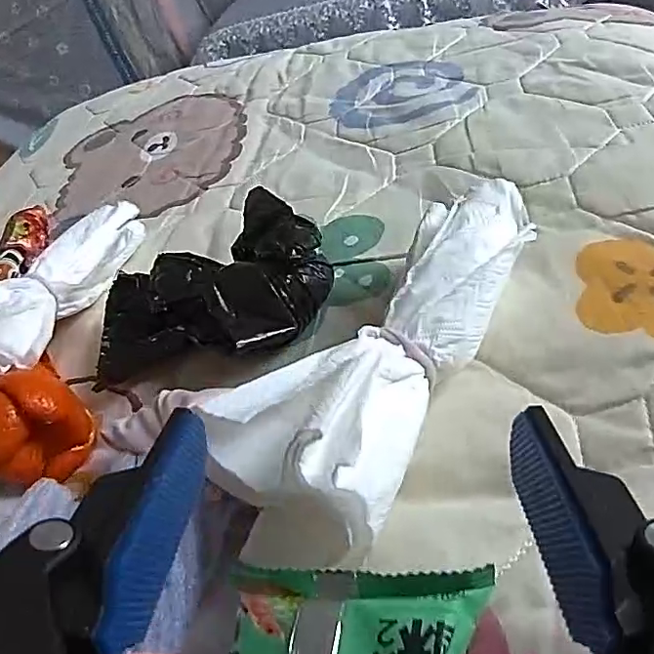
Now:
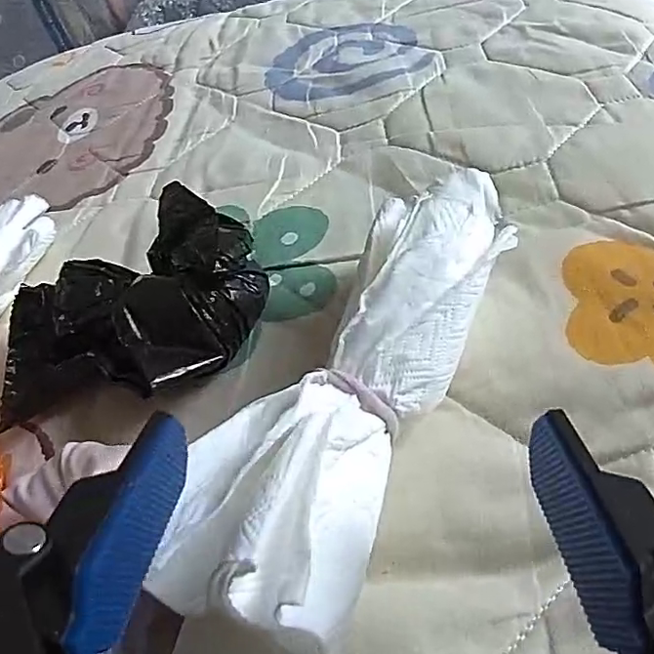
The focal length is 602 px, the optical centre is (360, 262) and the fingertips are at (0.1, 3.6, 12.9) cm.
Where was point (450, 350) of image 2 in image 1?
[478, 317]
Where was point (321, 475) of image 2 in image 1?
[371, 395]
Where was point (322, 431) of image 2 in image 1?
[374, 364]
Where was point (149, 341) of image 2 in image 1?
[234, 313]
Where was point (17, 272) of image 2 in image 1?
[111, 265]
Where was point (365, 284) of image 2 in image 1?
[411, 266]
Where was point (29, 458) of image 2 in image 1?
[121, 413]
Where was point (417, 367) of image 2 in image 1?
[451, 327]
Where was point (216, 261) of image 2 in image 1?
[292, 249]
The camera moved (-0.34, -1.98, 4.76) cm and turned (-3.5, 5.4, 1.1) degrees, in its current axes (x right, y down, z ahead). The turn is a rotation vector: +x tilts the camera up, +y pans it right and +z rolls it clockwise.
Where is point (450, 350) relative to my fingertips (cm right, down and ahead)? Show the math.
In image 1: (478, 317)
Lens distortion: small
Corrected for the turn = (478, 317) rotated by (3.5, -5.4, -1.1) degrees = (420, 278)
Shift in y = 278 - 350 = -72 px
Pixels from centre = 278 - 262 = 16 px
Depth = (focal length * move down - pixels from centre * move ahead) / shift = (602 * (-1.98) - 16 * 4.76) / (-72) = (-1191.96 - 76.16) / (-72) = -1268.12 / (-72) = 17.6 cm
Right of the camera = (x - centre x) * depth / focal length = (450 - 360) * 17.6 / 602 = 2.6 cm
Down from the camera = (y - centre y) * depth / focal length = (350 - 262) * 17.6 / 602 = 2.6 cm
Offset = (right, down, depth) - fingertips = (2.6, 2.6, 17.6) - (0.1, 3.6, 12.9) = (2.5, -1.0, 4.7) cm
Is that point where the fingertips would close? no
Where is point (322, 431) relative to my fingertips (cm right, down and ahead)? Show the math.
In image 1: (374, 364)
Lens distortion: small
Corrected for the turn = (374, 364) rotated by (3.5, -5.4, -1.1) degrees = (319, 327)
Shift in y = 327 - 431 = -104 px
Pixels from centre = 327 - 262 = 65 px
Depth = (focal length * move down - pixels from centre * move ahead) / shift = (602 * (-1.98) - 65 * 4.76) / (-104) = (-1191.96 - 309.4) / (-104) = -1501.36 / (-104) = 14.4 cm
Right of the camera ≈ -0.9 cm
Down from the camera ≈ 4.2 cm
Offset = (right, down, depth) - fingertips = (-0.9, 4.2, 14.4) - (0.1, 3.6, 12.9) = (-1.0, 0.6, 1.5) cm
Is that point where the fingertips would close? maybe
